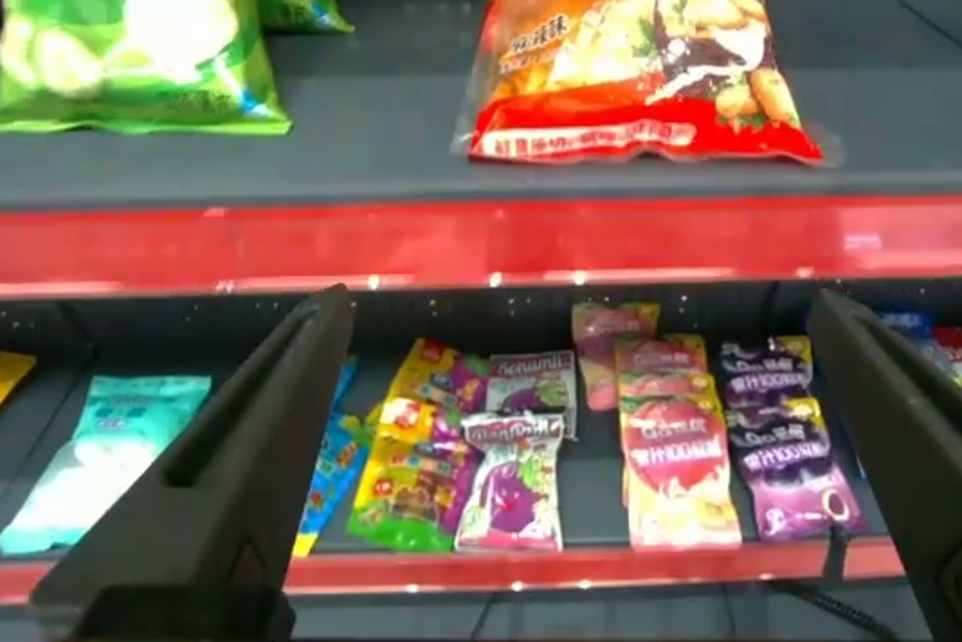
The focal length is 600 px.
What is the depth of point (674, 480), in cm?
61.3
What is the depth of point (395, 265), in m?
0.284
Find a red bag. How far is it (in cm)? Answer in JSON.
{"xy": [640, 82], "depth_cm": 28.3}
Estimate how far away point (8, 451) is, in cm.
62.0
